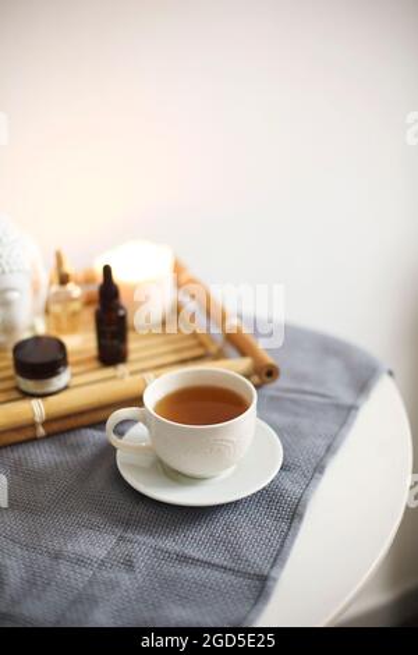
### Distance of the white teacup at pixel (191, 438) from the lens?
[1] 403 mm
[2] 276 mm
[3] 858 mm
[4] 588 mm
[3] 858 mm

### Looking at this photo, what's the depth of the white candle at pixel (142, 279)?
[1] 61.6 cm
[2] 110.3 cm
[2] 110.3 cm

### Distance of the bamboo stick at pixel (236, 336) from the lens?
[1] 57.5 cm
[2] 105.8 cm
[2] 105.8 cm

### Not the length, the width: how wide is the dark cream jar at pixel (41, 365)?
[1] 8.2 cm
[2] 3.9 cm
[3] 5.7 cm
[3] 5.7 cm

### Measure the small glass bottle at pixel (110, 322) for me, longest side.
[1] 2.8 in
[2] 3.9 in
[2] 3.9 in

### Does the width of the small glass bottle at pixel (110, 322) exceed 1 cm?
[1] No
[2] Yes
[2] Yes

